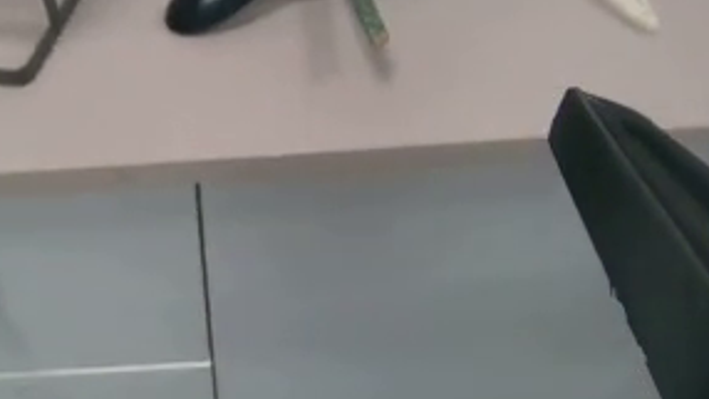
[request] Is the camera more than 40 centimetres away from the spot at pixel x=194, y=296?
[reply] Yes
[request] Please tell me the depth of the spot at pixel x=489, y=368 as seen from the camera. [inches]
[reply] 25.9 inches
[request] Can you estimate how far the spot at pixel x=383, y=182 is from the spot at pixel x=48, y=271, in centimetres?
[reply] 20.1 centimetres
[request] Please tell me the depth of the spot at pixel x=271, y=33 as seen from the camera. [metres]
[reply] 0.455 metres
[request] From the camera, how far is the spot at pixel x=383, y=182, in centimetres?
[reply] 44.3 centimetres
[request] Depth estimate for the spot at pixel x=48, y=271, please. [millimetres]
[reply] 459 millimetres
